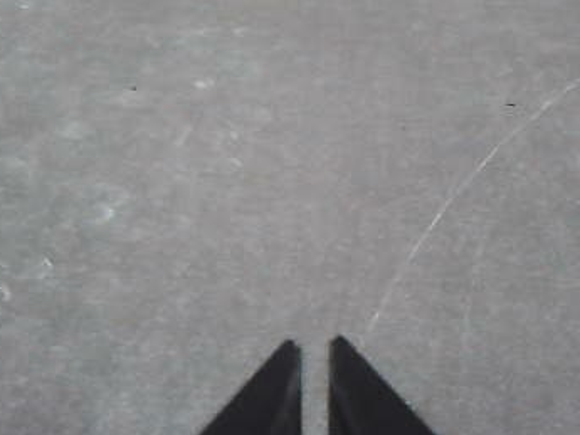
From where the picture was taken, the spot at (274, 345) is about 29.0 cm away.
In the comparison between the spot at (202, 361) and the spot at (165, 225), the closer to the camera is the spot at (202, 361).
From where the picture was taken, the spot at (301, 267) is about 32.7 cm away.
The spot at (108, 377) has a depth from the camera of 27.4 cm.
Of the spot at (79, 434) and the spot at (523, 254), the more distant from the viewpoint is the spot at (523, 254).
The estimated distance from the spot at (108, 377) to the spot at (274, 345) is 6.1 cm.
A straight line from the spot at (202, 361) to the spot at (301, 267) would be 6.6 cm long.
